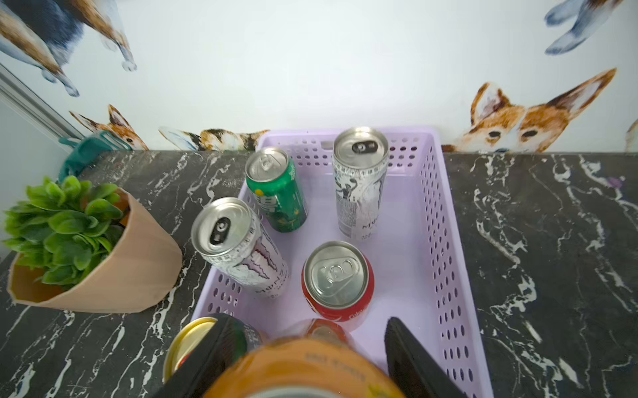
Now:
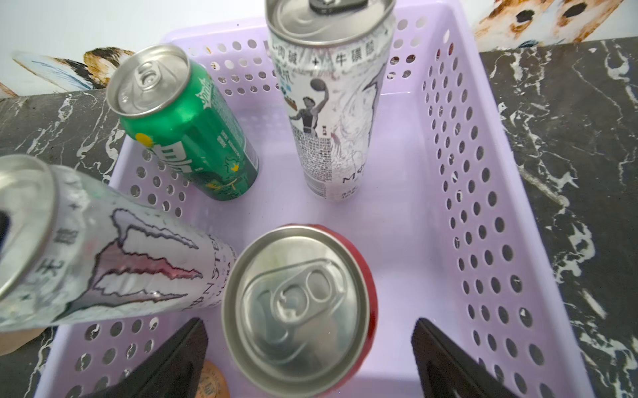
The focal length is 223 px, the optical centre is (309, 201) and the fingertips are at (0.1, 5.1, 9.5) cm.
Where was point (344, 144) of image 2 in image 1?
[364, 206]
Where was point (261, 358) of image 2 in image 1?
[319, 293]
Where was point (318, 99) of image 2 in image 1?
[352, 185]
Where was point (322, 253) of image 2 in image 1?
[350, 254]
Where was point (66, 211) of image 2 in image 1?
[252, 221]
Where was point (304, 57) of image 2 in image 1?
[348, 170]
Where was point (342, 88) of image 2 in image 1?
[363, 182]
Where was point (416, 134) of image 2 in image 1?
[415, 203]
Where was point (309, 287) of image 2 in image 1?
[343, 267]
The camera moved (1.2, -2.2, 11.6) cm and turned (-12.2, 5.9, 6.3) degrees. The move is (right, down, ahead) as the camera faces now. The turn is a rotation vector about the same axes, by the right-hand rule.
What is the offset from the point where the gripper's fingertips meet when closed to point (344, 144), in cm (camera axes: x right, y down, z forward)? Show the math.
In image 1: (364, 206)
Lens distortion: small, but non-square pixels can throw off triangulation
Estimated depth ≈ 13.3 cm
Right of the camera ≈ 2.1 cm
Down from the camera ≈ -3.2 cm
Offset = (right, down, depth) - fingertips = (2.1, -3.2, 13.3) - (0.1, 5.1, 9.5) = (2.0, -8.3, 3.8) cm
Would the fingertips close on that exact spot? no
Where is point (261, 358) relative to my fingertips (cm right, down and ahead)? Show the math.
In image 1: (319, 293)
Lens distortion: small
Without the rotation = (319, 293) rotated by (12.2, -5.9, -6.3) degrees = (303, 241)
Disparity in y = 241 - 358 = -117 px
Pixels from centre = 241 - 201 = 40 px
Depth = (focal length * move down - pixels from centre * move ahead) / disparity = (223 * (-2.2) - 40 * 11.6) / (-117) = (-490.6 - 464) / (-117) = -954.6 / (-117) = 8.2 cm
Right of the camera ≈ -1.8 cm
Down from the camera ≈ 5.3 cm
Offset = (right, down, depth) - fingertips = (-1.8, 5.3, 8.2) - (0.1, 5.1, 9.5) = (-1.9, 0.2, -1.3) cm
Would the fingertips close on that exact spot? yes
